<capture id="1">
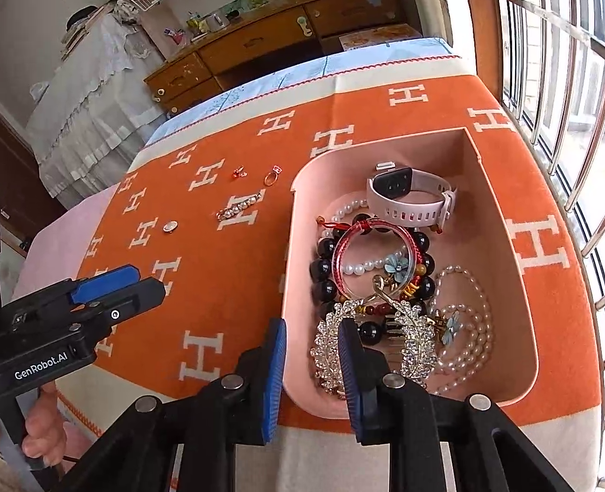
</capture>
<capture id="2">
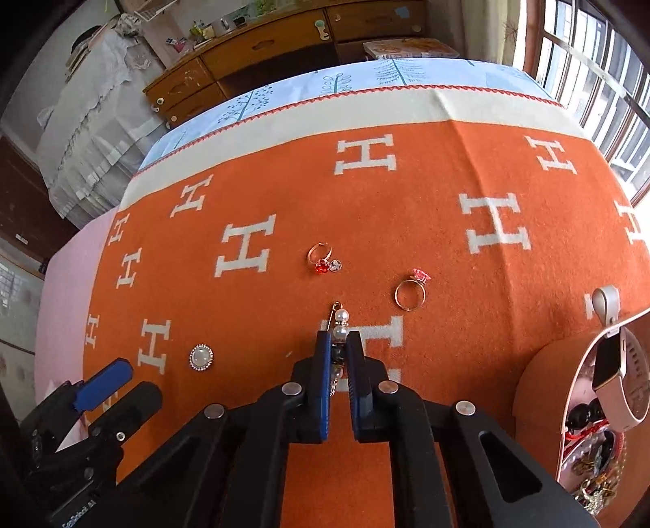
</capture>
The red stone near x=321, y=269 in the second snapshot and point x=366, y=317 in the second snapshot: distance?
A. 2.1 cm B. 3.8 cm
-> B
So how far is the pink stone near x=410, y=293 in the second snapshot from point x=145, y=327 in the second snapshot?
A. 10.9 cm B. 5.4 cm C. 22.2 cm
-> C
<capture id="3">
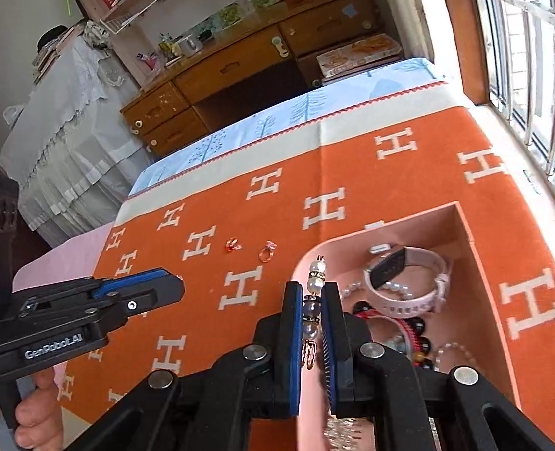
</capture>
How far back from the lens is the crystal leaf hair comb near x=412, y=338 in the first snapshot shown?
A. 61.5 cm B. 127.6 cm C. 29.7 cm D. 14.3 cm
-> D
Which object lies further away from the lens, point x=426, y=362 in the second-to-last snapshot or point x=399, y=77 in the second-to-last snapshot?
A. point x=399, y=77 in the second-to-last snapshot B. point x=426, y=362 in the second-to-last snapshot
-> A
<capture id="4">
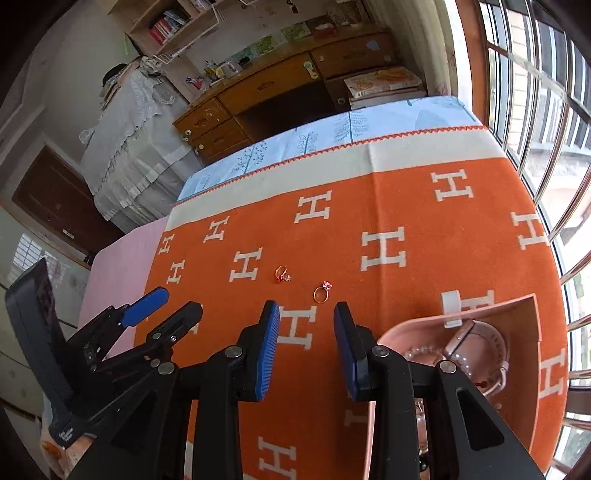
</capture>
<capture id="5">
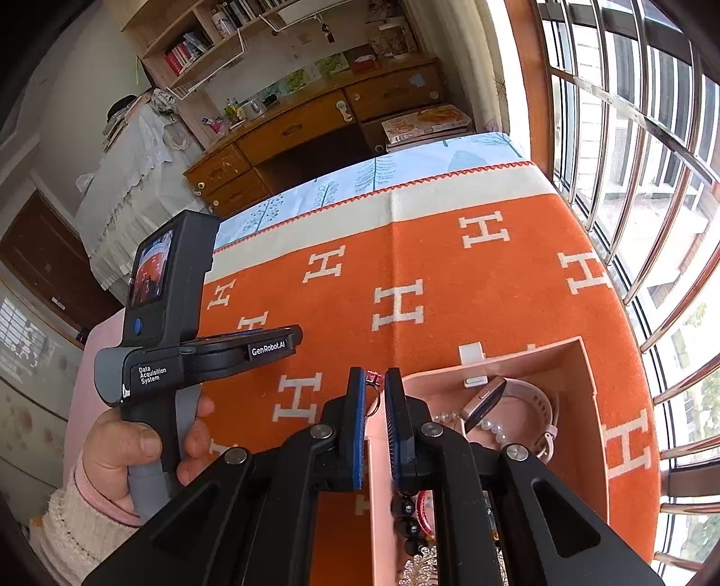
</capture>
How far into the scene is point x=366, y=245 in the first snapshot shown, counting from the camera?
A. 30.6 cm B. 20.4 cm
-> B
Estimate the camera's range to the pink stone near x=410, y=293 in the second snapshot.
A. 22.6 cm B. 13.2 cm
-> B
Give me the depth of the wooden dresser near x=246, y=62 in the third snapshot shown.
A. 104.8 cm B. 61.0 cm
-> A
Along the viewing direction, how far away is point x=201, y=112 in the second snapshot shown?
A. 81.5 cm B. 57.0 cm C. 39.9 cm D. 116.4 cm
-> A
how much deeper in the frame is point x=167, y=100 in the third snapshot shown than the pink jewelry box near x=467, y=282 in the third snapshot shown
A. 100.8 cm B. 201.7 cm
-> A
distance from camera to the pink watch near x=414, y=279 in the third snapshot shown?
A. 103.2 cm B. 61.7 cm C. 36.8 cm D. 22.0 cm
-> D
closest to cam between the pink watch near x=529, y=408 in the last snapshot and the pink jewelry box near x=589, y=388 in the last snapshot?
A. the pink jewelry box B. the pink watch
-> A
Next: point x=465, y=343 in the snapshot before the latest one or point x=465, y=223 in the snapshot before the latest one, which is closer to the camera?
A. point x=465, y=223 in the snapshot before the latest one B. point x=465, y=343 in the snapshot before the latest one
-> B
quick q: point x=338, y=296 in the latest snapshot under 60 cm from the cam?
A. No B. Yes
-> B
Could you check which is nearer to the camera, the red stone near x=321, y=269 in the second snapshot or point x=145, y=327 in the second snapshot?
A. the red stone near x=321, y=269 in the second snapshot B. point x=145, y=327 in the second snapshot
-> A
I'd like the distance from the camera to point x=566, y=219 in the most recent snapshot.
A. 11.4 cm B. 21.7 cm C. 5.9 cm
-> B
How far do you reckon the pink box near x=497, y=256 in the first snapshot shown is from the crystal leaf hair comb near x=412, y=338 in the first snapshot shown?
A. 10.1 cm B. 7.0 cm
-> B
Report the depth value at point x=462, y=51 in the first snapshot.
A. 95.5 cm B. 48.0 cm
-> B
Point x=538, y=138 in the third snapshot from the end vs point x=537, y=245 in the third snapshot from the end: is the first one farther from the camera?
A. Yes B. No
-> A
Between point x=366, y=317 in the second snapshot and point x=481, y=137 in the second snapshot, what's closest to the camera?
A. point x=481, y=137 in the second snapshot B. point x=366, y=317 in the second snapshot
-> B
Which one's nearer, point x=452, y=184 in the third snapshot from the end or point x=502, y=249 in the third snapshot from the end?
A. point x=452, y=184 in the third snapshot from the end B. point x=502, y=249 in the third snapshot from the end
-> B
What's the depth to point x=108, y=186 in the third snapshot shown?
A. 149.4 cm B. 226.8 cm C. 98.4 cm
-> A
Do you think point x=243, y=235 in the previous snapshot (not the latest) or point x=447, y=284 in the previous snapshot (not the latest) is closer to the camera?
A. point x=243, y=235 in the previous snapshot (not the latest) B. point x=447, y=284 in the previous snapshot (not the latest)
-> B
